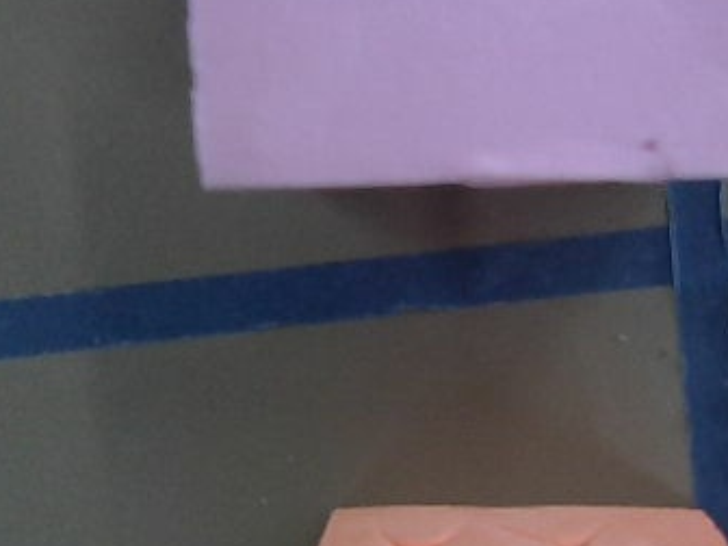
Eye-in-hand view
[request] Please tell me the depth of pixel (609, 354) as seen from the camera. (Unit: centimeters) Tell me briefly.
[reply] Along the camera's viewing axis, pixel (609, 354) is 16.3 centimeters out.
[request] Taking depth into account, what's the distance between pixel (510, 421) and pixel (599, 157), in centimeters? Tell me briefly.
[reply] Straight-line distance, pixel (510, 421) to pixel (599, 157): 7.2 centimeters.
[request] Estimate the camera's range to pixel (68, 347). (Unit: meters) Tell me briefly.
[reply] The camera sees pixel (68, 347) at a depth of 0.169 meters.
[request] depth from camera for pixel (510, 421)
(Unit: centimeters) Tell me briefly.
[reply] Seen from the camera, pixel (510, 421) lies at a depth of 16.5 centimeters.
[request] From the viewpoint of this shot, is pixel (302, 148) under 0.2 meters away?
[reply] Yes
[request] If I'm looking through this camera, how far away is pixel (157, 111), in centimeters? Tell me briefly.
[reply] Seen from the camera, pixel (157, 111) lies at a depth of 16.4 centimeters.
